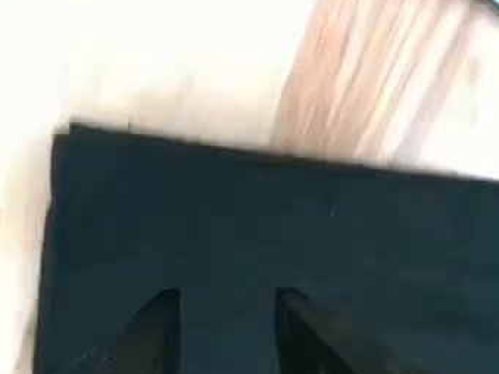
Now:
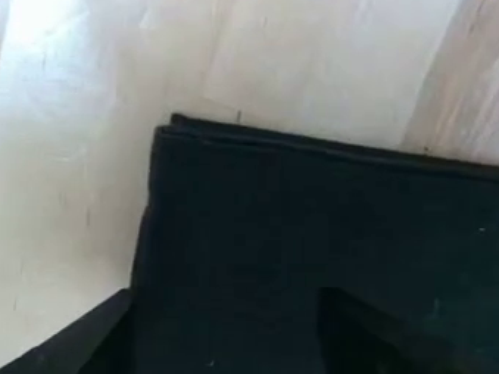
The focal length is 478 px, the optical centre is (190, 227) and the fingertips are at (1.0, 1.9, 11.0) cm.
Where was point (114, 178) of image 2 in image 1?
[18, 179]
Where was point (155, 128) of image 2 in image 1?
[54, 134]
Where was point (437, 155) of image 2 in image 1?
[298, 155]
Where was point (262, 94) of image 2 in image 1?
[149, 103]
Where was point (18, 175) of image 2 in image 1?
out of view
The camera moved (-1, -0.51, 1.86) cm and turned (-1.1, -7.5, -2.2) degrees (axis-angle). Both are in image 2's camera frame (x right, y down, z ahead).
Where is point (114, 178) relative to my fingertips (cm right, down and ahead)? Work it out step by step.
In image 1: (18, 179)
Lens distortion: small
Without the rotation = (18, 179) rotated by (1.1, 7.5, 2.2) degrees = (88, 166)
Disparity in x = 88 - 114 = -26 px
Pixels from centre = 88 - 190 = -102 px
Depth = (focal length * move right - pixels from centre * move ahead) / disparity = (478 * (-1) - (-102) * 1.86) / (-26) = (-478 - (-189.72)) / (-26) = -288.28 / (-26) = 11.1 cm
Right of the camera = (x - centre x) * depth / focal length = (114 - 190) * 11.1 / 478 = -1.8 cm
Down from the camera = (y - centre y) * depth / focal length = (178 - 227) * 11.1 / 478 = -1.1 cm
Offset = (right, down, depth) - fingertips = (-1.8, -1.1, 11.1) - (1.0, 1.9, 11.0) = (-2.8, -3.0, 0.1) cm
Would the fingertips close on that exact spot? no
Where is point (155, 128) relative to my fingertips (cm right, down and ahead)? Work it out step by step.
In image 1: (54, 134)
Lens distortion: small
Without the rotation = (54, 134) rotated by (1.1, 7.5, 2.2) degrees = (123, 123)
Disparity in x = 123 - 155 = -32 px
Pixels from centre = 123 - 190 = -67 px
Depth = (focal length * move right - pixels from centre * move ahead) / disparity = (478 * (-1) - (-67) * 1.86) / (-32) = (-478 - (-124.62)) / (-32) = -353.38 / (-32) = 11.0 cm
Right of the camera = (x - centre x) * depth / focal length = (155 - 190) * 11.0 / 478 = -0.8 cm
Down from the camera = (y - centre y) * depth / focal length = (128 - 227) * 11.0 / 478 = -2.3 cm
Offset = (right, down, depth) - fingertips = (-0.8, -2.3, 11.0) - (1.0, 1.9, 11.0) = (-1.8, -4.2, 0.0) cm
Would the fingertips close on that exact spot? no
